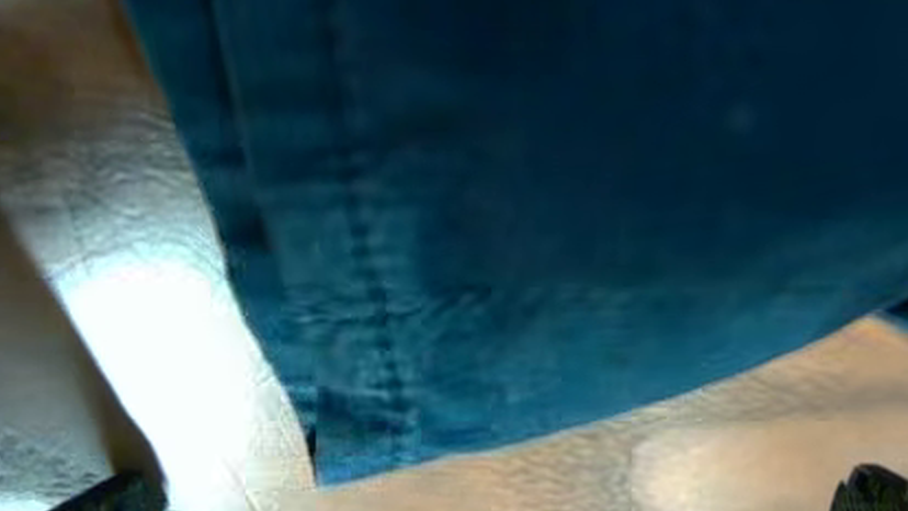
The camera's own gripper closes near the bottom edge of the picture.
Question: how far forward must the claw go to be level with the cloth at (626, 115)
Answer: 0.022 m

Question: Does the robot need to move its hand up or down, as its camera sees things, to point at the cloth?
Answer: up

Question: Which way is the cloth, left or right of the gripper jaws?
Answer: right

